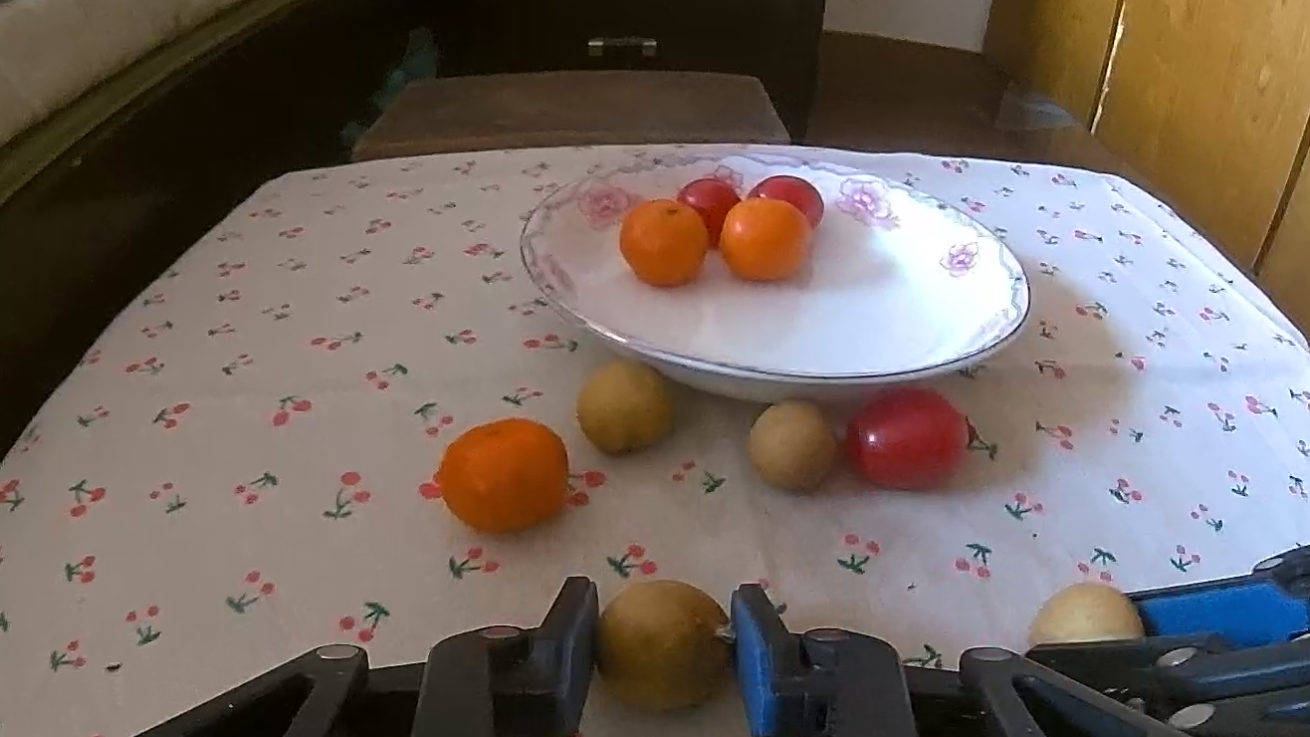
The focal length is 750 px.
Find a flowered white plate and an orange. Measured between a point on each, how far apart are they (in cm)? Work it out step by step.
Flowered white plate: at (906, 290), depth ≈ 28.8 cm
Orange: at (502, 474), depth ≈ 17.6 cm
Gap across the image ≈ 15.2 cm
Depth gap = 28.8 − 17.6 = 11.2 cm
Total distance = √(gap across the image² + depth gap²) = √(15.2² + 11.2²) = 18.9 cm
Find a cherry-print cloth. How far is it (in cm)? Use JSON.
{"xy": [220, 502], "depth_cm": 18.9}
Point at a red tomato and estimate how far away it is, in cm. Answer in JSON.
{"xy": [906, 438], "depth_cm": 20.0}
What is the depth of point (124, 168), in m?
0.296
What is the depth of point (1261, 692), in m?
0.084
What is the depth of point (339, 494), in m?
0.197
